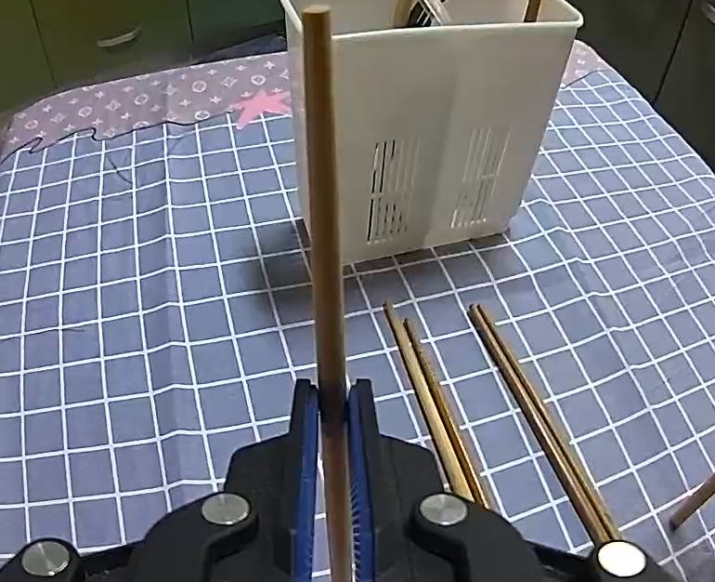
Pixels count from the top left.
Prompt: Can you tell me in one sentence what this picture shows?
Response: A black gripper with blue pads holds a wooden stick upright over a table with a checked cloth, where more sticks lie near a white plastic container.

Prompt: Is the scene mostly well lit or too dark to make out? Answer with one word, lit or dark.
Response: Lit

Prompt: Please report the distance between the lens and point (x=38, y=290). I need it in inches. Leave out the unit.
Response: 13

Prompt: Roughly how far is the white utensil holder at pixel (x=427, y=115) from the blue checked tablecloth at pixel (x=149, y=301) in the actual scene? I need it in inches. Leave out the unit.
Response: 8

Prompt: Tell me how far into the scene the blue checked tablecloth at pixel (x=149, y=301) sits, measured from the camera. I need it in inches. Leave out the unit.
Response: 13

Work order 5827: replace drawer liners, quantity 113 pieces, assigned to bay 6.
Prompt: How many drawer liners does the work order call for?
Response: 113 pieces

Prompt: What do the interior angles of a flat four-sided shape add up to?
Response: They add up to 360 degrees.

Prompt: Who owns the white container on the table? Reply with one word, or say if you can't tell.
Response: Unknown

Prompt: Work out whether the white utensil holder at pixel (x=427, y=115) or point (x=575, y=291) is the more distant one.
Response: point (x=575, y=291)

